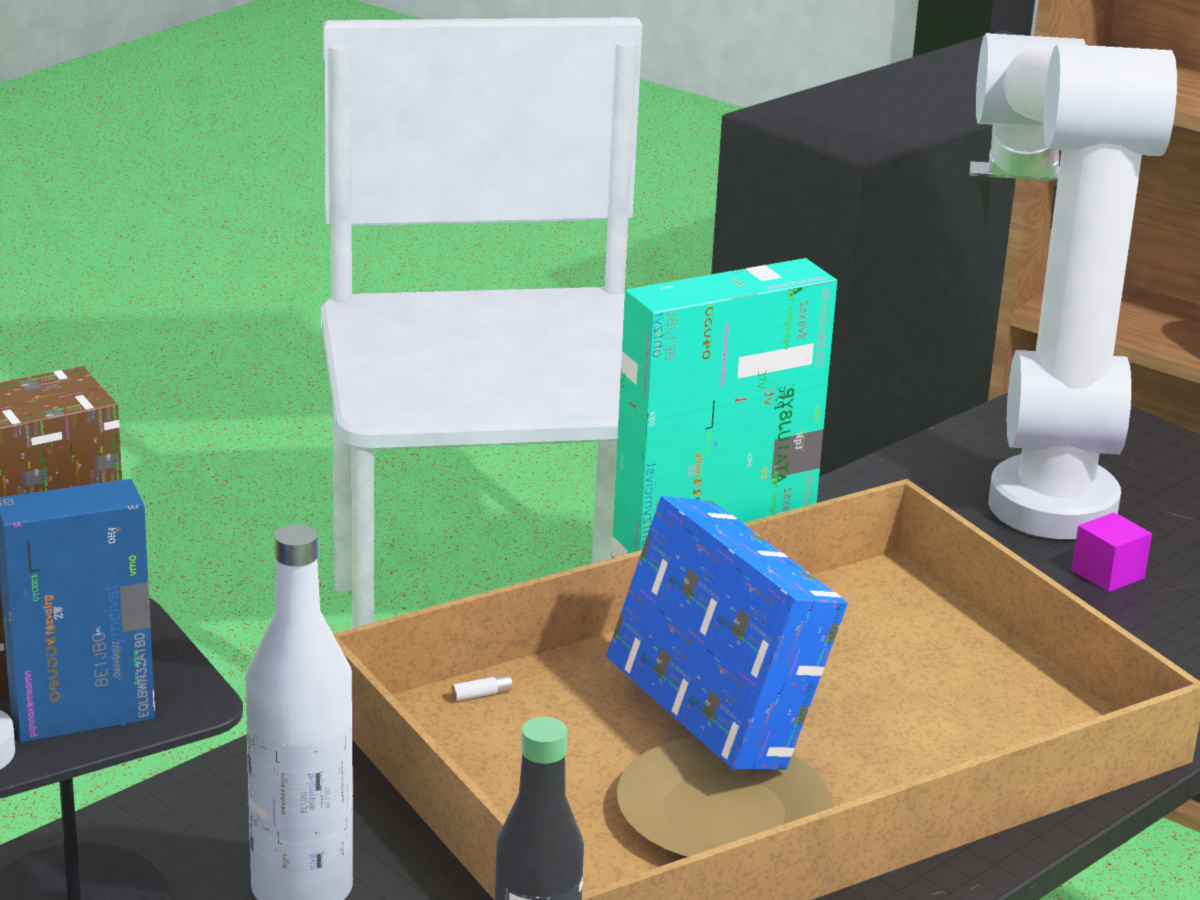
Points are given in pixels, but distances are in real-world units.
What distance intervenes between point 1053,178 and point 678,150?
2.573 meters

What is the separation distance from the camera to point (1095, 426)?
234.4 centimetres

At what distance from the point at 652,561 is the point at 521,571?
162.7 cm

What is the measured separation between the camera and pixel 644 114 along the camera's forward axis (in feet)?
17.936

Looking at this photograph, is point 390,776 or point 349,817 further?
point 390,776

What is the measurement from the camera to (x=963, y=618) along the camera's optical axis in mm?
2248

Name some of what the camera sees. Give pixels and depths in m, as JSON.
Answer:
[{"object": "box", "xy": [725, 633], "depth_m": 1.984}, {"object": "plate", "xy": [712, 797], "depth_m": 1.979}]

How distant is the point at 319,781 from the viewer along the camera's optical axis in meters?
1.788

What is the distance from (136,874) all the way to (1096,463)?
103.4 cm

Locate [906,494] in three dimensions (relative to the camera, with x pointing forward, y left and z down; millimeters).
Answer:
(2323, -286, 42)

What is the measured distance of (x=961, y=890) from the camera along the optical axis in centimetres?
189.7

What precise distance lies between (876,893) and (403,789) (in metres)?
0.381

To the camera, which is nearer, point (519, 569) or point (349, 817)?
point (349, 817)

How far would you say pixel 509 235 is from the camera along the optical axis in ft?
15.830

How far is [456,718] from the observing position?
2071mm

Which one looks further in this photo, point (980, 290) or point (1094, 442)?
point (980, 290)

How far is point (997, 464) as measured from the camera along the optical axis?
8.286 ft

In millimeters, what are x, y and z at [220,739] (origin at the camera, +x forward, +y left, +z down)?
(3266, 499, 380)
